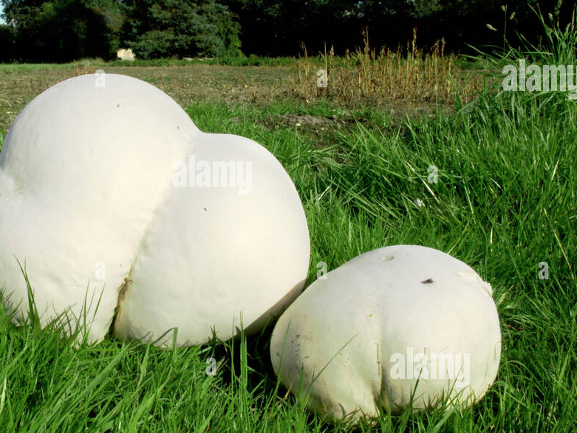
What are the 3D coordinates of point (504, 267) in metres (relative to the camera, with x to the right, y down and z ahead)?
(1.03, 0.25, 3.01)

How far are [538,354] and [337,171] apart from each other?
6.06 feet

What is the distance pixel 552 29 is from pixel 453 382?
3.83 meters

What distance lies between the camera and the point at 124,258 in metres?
2.06

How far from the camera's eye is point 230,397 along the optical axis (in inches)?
79.4

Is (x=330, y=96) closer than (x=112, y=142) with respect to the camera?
No

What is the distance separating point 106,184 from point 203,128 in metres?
2.85

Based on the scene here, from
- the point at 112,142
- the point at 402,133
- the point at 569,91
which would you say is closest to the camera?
the point at 112,142

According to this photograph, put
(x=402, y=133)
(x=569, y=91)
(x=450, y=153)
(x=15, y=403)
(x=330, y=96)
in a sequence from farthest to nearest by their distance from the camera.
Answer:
(x=330, y=96) → (x=402, y=133) → (x=569, y=91) → (x=450, y=153) → (x=15, y=403)

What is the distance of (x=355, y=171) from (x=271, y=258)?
6.01 ft

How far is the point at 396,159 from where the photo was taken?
3.83 m

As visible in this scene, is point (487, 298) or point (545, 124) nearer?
point (487, 298)

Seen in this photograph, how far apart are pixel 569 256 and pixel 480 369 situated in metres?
1.22

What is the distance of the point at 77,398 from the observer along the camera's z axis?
176 cm

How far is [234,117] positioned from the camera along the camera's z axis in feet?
18.8

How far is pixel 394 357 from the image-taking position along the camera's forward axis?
202 centimetres

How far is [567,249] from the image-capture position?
3.09m

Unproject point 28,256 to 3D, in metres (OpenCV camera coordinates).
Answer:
(-0.90, 0.14, 1.97)

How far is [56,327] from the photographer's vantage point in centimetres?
205

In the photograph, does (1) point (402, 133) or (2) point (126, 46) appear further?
(2) point (126, 46)

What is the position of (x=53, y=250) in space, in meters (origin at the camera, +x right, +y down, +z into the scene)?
(-0.81, 0.12, 1.96)

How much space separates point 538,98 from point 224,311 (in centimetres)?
325

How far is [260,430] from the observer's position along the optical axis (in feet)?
6.18
